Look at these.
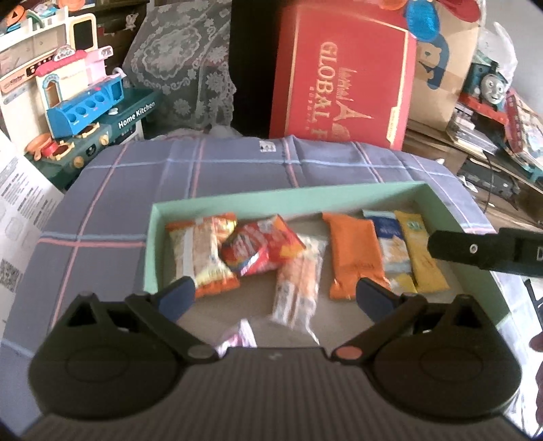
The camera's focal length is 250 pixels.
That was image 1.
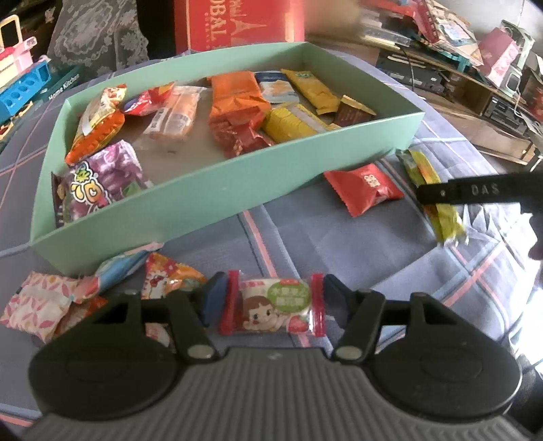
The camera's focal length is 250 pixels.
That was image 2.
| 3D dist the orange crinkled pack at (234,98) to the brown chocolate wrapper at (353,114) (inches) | 6 |
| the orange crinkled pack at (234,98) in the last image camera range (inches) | 10 |
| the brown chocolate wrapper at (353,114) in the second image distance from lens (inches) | 11 |
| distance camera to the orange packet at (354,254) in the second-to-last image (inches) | 11 |
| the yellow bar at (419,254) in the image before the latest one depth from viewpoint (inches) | 12 |
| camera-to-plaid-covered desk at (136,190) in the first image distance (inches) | 14 |
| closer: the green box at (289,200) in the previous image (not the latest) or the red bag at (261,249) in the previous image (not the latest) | red bag |
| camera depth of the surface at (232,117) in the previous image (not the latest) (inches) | 33 |
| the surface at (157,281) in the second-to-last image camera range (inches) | 9 |
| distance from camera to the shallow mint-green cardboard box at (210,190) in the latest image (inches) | 7 |
